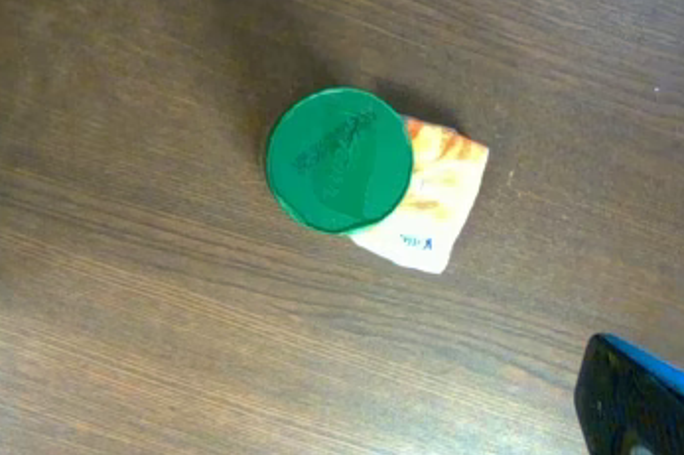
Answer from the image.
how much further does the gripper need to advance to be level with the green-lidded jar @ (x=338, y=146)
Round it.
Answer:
About 19 centimeters.
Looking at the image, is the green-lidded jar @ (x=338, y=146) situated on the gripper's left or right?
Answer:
Right.
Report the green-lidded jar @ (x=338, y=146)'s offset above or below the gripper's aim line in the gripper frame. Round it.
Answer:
Down: 5 centimeters.
